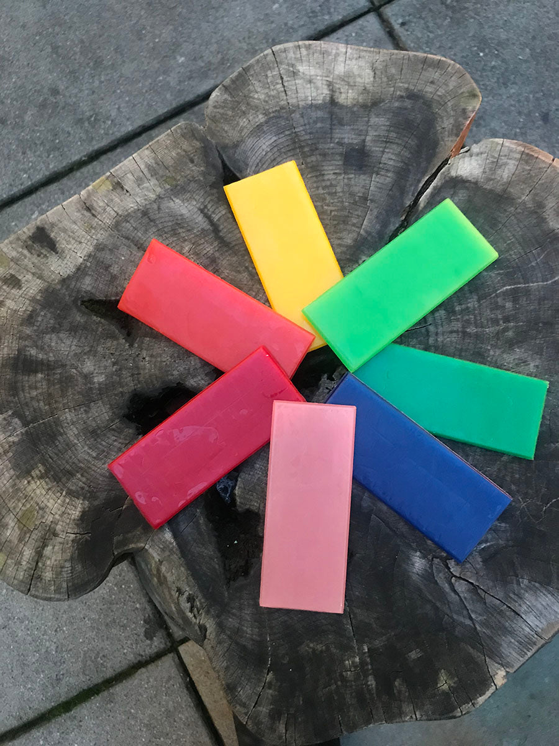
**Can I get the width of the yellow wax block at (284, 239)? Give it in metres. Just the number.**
0.053

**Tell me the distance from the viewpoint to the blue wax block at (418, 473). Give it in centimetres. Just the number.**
43.9

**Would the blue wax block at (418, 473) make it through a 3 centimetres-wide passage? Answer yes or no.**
no

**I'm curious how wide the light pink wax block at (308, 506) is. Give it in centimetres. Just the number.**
5.4

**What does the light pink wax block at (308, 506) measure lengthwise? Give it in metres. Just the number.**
0.135

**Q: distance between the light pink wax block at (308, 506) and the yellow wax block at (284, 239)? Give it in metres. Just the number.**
0.183

